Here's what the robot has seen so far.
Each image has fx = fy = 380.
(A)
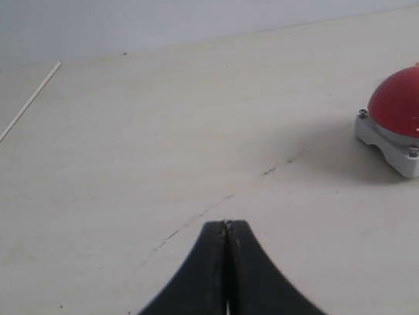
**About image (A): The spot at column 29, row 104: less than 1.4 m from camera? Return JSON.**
{"estimate": true}

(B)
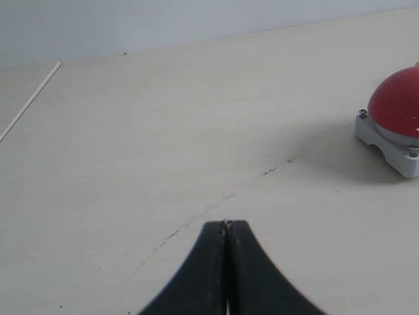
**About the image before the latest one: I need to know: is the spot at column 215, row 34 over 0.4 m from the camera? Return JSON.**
{"estimate": true}

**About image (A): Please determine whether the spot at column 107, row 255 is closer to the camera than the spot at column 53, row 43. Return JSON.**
{"estimate": true}

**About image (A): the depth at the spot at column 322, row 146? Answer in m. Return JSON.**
{"estimate_m": 0.385}

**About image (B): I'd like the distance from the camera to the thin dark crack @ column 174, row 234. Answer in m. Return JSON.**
{"estimate_m": 0.333}

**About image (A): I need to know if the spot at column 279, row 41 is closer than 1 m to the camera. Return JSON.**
{"estimate": true}

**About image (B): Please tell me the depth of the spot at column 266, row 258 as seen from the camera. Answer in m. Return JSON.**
{"estimate_m": 0.093}

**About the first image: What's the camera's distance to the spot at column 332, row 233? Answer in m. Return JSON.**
{"estimate_m": 0.302}

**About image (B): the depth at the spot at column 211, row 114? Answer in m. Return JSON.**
{"estimate_m": 0.472}

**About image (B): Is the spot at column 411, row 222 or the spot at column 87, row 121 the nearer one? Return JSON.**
{"estimate": "spot at column 411, row 222"}

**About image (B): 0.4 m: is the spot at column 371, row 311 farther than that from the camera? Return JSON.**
{"estimate": false}

